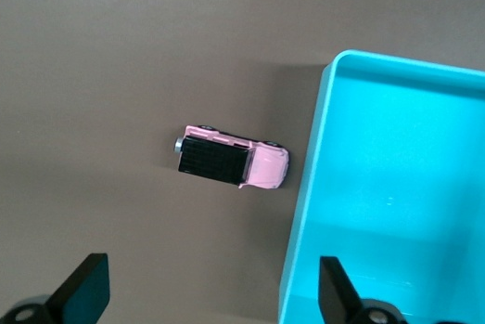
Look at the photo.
To line the turquoise bin @ (424,177) up with the gripper, the robot's other arm would have to move it in this image to the left.
With respect to the turquoise bin @ (424,177), the pink jeep toy @ (231,159) is positioned to the left in the frame.
